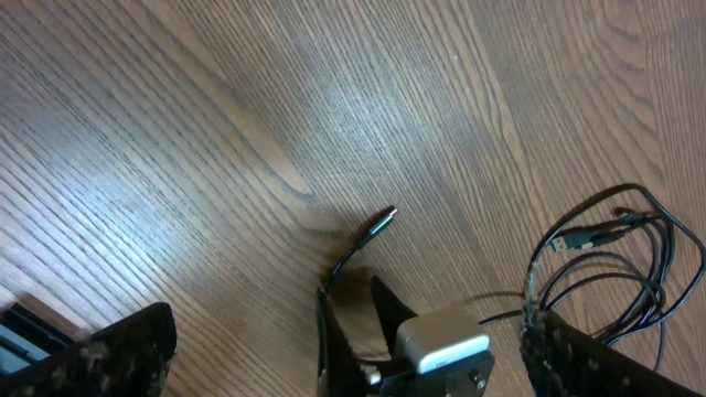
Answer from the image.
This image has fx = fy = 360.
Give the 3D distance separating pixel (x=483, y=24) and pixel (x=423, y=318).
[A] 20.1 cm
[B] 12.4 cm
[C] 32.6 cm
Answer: [A]
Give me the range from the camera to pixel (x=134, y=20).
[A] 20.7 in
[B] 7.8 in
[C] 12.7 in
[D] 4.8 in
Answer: [B]
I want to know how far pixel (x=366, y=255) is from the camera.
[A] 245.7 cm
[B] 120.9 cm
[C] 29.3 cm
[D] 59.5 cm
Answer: [C]
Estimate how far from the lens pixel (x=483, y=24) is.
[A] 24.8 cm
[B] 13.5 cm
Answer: [A]
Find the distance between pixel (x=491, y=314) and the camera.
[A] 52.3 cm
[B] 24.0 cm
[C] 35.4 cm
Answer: [C]
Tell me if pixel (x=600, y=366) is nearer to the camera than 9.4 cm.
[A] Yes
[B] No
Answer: [A]
